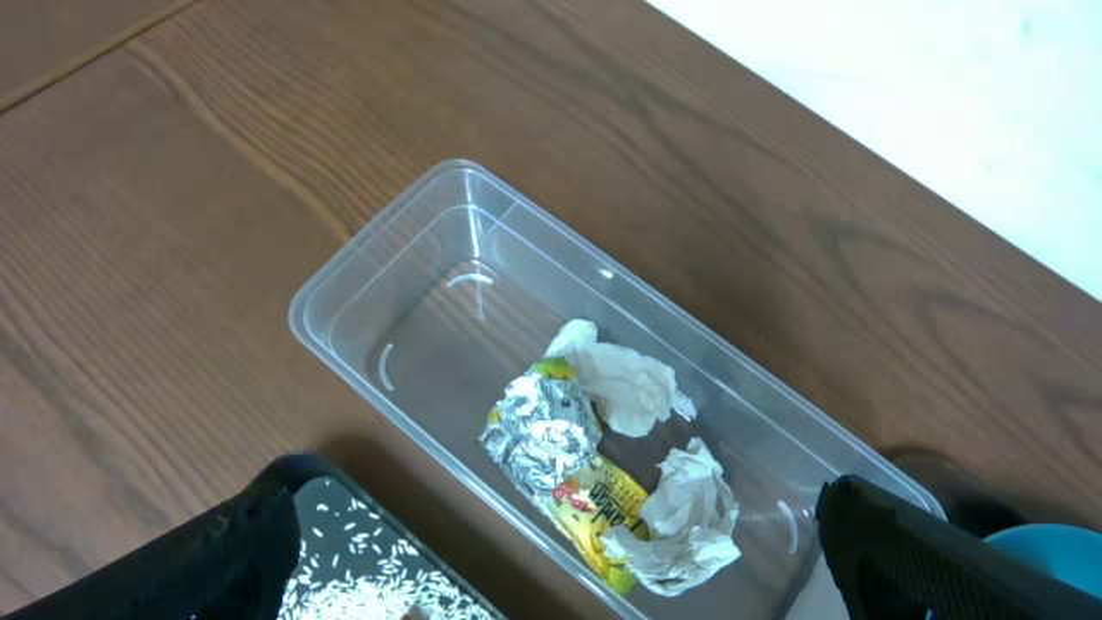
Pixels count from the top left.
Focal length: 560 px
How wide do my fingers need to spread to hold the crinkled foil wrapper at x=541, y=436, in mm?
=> 66 millimeters.
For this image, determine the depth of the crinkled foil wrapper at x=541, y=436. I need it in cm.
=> 31.5 centimeters.
